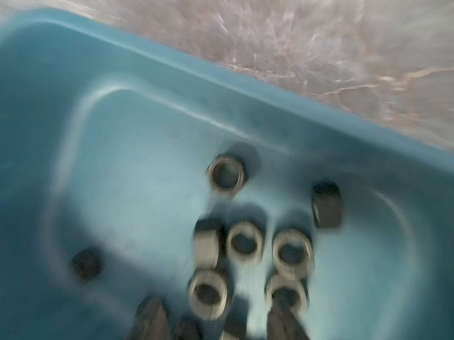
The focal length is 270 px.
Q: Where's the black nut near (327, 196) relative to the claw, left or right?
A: right
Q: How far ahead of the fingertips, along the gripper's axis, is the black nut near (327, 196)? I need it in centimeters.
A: 4.9 cm
